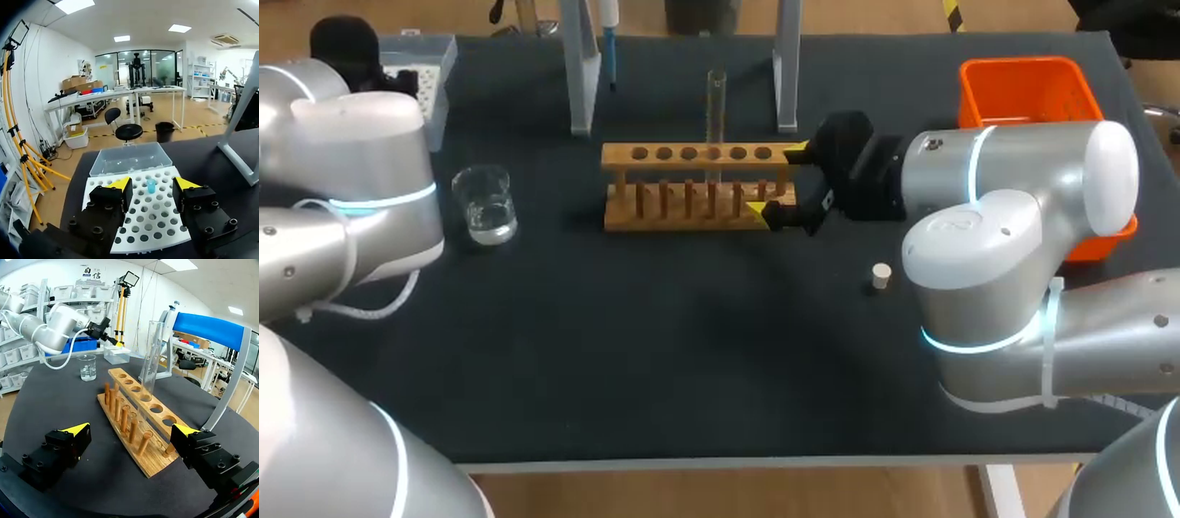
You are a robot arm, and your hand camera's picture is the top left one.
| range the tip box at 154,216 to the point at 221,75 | 3.23 meters. |
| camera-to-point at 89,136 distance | 2.09 meters. |
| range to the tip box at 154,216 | 0.09 meters. |
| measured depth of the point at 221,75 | 1.95 meters. |
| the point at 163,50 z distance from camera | 4.48 meters. |
